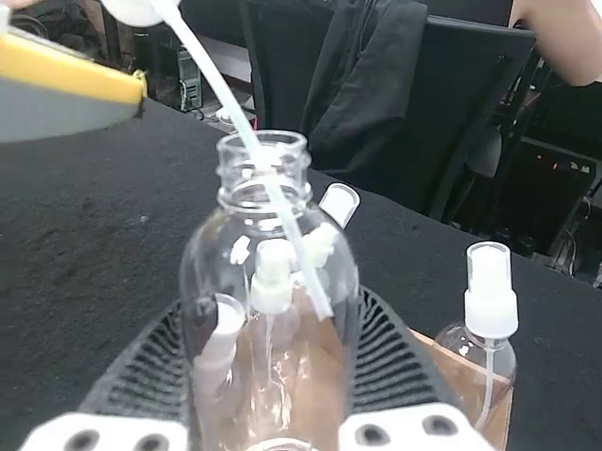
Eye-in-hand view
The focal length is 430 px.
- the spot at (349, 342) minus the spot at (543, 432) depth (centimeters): -17.4
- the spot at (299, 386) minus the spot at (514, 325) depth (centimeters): -9.9
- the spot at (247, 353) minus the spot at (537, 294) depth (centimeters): -27.3
